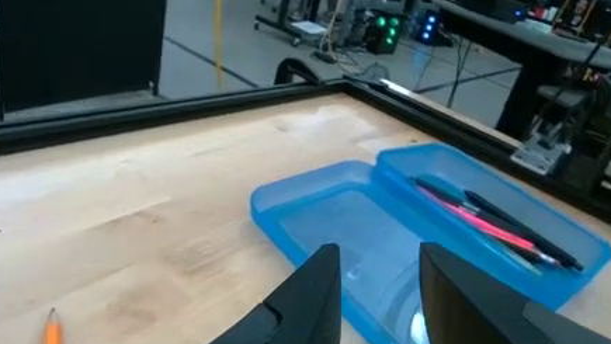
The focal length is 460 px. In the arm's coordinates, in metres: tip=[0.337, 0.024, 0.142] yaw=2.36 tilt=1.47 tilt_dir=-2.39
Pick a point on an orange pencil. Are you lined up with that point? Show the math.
Orange pencil: pixel (54, 326)
Where the gripper would land if lowered vertically: below the picture
Gap right in the picture ≈ -0.115 m
Gap up in the picture ≈ 0.090 m
Picture right, in the arm's axes = (cos(yaw), sin(yaw)) = (cos(2.36), sin(2.36)) = (-0.710, 0.704)
Picture up, in the arm's axes = (-sin(yaw), cos(yaw)) = (-0.704, -0.710)
Move = gap right * picture right + gap up * picture up = -0.115 * (-0.710, 0.704) + 0.090 * (-0.704, -0.710) = (0.018, -0.145) m
Target = tip + move = (0.337, 0.024) + (0.018, -0.145) = (0.355, -0.121) m
Length of the move = sqrt(0.018^2 + (-0.145)^2) = 0.146 m
Lined up (within 0.02 m)? 0.146 >= 0.02, so no
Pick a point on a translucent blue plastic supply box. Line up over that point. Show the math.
Translucent blue plastic supply box: pixel (353, 204)
Where the gripper would land if lowered vertically: below the picture
Gap right in the picture ≈ 0.054 m
Gap up in the picture ≈ 0.283 m
Picture right, in the arm's axes = (cos(yaw), sin(yaw)) = (cos(2.36), sin(2.36)) = (-0.710, 0.704)
Picture up, in the arm's axes = (-sin(yaw), cos(yaw)) = (-0.704, -0.710)
Move = gap right * picture right + gap up * picture up = 0.054 * (-0.710, 0.704) + 0.283 * (-0.704, -0.710) = (-0.238, -0.163) m
Target = tip + move = (0.337, 0.024) + (-0.238, -0.163) = (0.099, -0.139) m
Length of the move = sqrt((-0.238)^2 + (-0.163)^2) = 0.288 m
Already lined up (within 0.02 m)? 0.288 >= 0.02, so no
